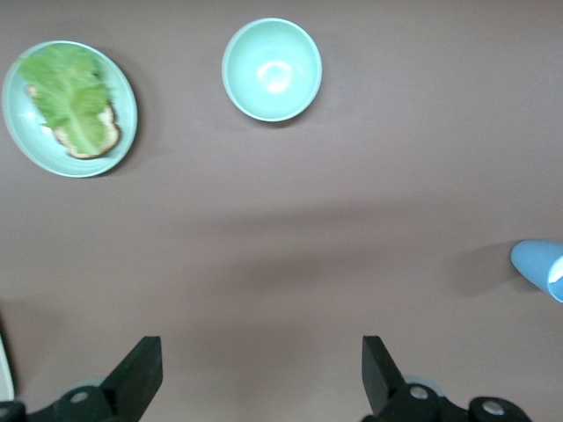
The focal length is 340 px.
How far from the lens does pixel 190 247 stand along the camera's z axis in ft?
1.883

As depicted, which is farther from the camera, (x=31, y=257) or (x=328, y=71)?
(x=31, y=257)

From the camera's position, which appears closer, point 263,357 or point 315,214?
point 315,214

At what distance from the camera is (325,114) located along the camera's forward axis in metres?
0.524

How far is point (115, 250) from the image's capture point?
57.9 centimetres

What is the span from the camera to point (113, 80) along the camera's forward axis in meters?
0.516

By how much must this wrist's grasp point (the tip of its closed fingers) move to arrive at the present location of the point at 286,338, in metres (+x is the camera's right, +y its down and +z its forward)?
(0.014, 0.157, 0.438)

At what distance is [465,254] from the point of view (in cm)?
56.2

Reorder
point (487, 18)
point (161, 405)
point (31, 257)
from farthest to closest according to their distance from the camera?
point (161, 405)
point (31, 257)
point (487, 18)

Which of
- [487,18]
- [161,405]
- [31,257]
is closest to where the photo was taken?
[487,18]

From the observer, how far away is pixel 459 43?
1.635 ft

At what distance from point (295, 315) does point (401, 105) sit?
38.4 centimetres

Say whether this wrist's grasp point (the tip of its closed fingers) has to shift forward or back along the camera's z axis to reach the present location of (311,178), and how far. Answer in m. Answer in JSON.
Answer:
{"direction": "forward", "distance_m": 0.381}

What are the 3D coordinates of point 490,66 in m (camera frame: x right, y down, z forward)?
(0.307, -0.221, 0.503)

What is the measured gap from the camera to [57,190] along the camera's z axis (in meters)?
0.561

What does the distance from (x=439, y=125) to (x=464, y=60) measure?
0.323 ft

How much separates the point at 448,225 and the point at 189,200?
16.69 inches

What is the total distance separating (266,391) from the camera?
2.050 ft

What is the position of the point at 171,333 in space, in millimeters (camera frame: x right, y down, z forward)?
(-201, 213, 607)

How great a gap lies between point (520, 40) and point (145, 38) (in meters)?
0.555

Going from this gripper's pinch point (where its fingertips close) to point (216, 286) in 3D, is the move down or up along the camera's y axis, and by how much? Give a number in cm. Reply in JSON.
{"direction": "down", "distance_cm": 6.1}

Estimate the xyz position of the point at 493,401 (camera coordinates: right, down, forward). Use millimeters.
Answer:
(60, 53, 97)

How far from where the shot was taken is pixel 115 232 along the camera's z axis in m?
0.573

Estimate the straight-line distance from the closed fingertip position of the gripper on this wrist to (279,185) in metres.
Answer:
0.399

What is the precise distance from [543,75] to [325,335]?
532 millimetres

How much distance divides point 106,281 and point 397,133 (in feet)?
1.795

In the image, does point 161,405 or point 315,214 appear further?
point 161,405
